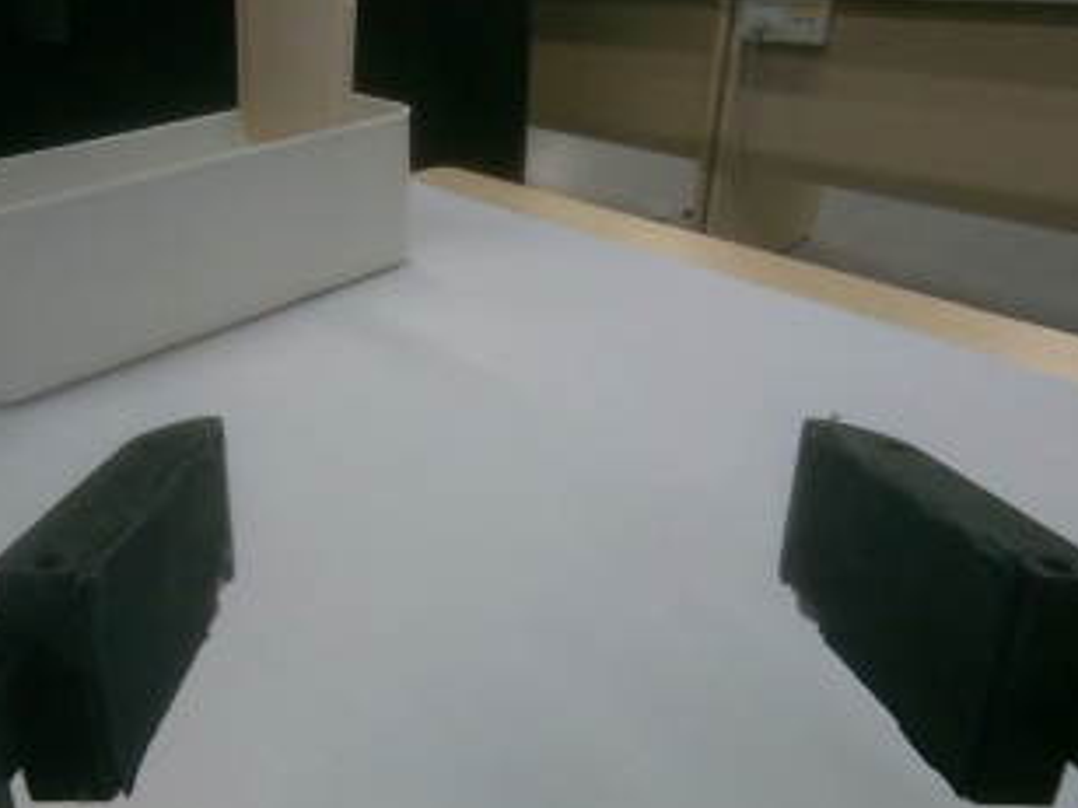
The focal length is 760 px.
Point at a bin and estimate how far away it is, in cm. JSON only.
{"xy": [155, 253], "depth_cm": 37.7}
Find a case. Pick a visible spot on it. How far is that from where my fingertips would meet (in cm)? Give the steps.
Where the fingertips would meet: pixel (499, 454), depth ≈ 11.2 cm
Case: pixel (295, 57), depth ≈ 44.6 cm
Ahead = object depth - fingertip depth = 44.6 - 11.2 = 33.4 cm
Right of the fingertips ≈ -9.3 cm
Down from the fingertips ≈ -21.4 cm
Straight-line distance = sqrt(ahead^2 + right^2 + down^2) = sqrt(33.4^2 + (-9.3)^2 + (-21.4)^2) = 40.7 cm
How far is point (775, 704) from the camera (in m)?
0.215
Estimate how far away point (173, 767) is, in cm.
20.9
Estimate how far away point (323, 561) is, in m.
0.272
